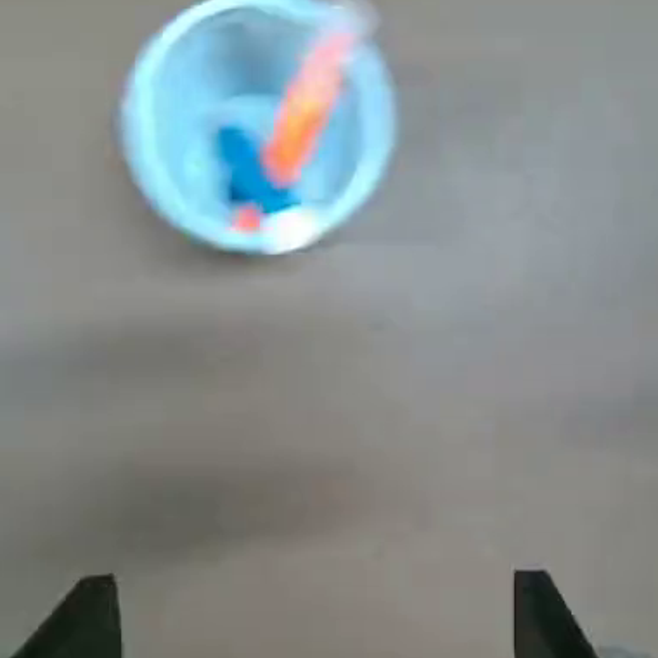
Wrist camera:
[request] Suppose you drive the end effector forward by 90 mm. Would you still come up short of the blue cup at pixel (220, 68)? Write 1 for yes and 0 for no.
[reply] 1
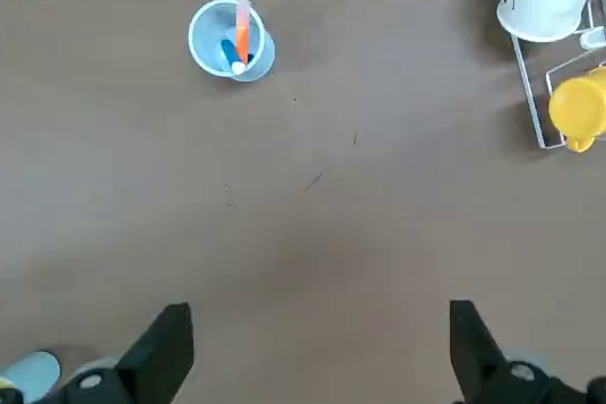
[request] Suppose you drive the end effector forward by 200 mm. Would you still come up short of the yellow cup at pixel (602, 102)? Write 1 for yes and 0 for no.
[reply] 1
